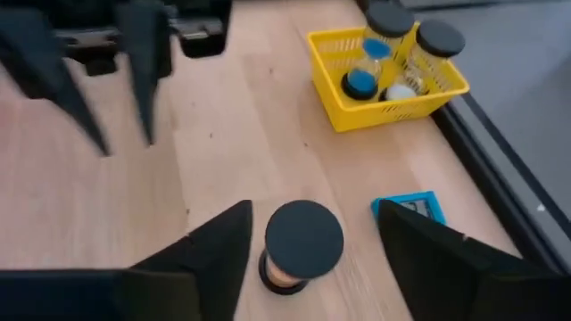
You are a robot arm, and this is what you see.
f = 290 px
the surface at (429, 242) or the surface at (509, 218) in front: the surface at (429, 242)
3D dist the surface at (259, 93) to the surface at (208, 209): 149 mm
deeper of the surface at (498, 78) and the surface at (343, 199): the surface at (498, 78)
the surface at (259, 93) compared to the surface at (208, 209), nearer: the surface at (208, 209)
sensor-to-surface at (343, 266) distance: 256 mm
